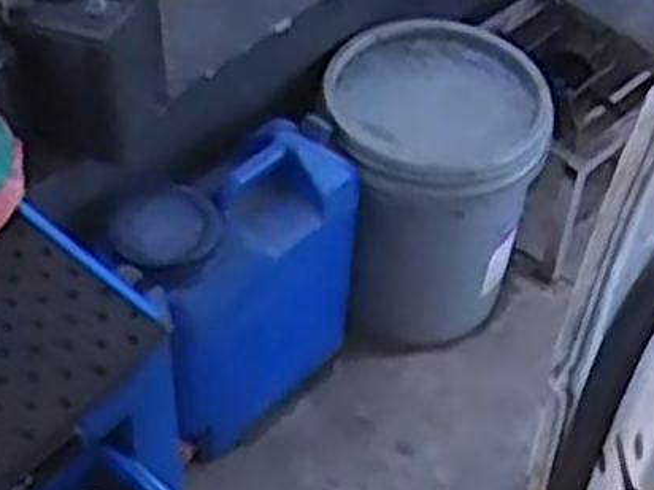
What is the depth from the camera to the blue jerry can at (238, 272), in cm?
153.4
